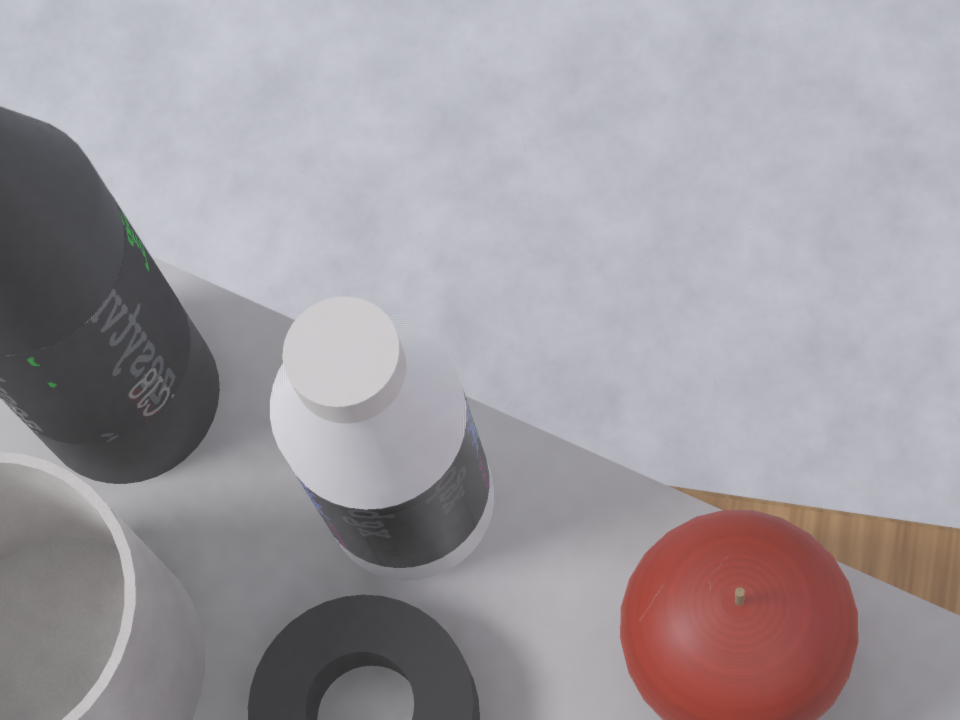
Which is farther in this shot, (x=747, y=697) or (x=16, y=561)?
(x=16, y=561)

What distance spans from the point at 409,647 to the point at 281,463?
0.264 ft

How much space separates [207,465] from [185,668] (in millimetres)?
73

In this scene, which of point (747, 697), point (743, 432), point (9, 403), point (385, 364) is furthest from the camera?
point (743, 432)

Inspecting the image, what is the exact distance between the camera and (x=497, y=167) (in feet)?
5.36

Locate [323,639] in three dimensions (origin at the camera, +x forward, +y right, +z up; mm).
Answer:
(610, -46, -83)

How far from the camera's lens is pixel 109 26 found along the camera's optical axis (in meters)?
1.72

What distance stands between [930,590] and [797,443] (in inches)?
35.99

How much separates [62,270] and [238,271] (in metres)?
1.10

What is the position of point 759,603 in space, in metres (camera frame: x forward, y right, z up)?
(0.557, 0.075, -0.066)

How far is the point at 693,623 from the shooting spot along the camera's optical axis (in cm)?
55.8

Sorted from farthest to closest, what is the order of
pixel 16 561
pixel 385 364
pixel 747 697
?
1. pixel 16 561
2. pixel 747 697
3. pixel 385 364

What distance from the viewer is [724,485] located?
152.1 cm

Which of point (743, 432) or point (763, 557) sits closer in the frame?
point (763, 557)

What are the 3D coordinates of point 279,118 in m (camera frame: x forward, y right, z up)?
(1.669, -0.162, 0.196)

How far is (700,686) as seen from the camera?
0.56 m

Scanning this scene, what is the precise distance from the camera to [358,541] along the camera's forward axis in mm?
599

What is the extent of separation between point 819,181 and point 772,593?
3.531 feet

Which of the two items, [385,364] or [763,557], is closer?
[385,364]

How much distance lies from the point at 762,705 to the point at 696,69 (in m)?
1.14

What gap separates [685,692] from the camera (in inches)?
22.10

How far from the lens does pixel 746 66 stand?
1.64 metres

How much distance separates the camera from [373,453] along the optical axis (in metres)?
0.54
